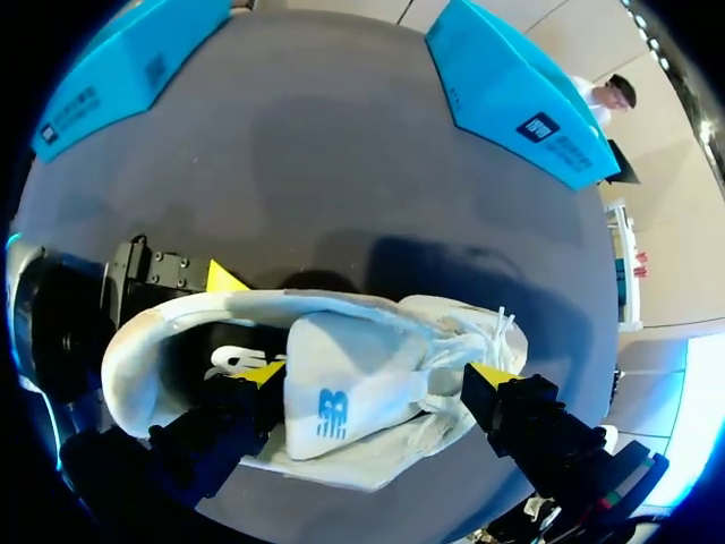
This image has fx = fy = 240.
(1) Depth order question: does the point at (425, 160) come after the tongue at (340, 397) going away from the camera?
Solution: Yes
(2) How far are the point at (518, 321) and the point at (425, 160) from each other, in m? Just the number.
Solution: 0.218
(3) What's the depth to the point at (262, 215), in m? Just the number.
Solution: 0.172
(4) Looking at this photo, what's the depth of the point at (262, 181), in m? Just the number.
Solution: 0.174
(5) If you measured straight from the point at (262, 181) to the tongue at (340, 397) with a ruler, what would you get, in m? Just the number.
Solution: 0.178
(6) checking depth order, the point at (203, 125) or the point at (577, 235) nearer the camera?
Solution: point at (203, 125)
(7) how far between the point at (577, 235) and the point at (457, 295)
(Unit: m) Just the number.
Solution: 0.362
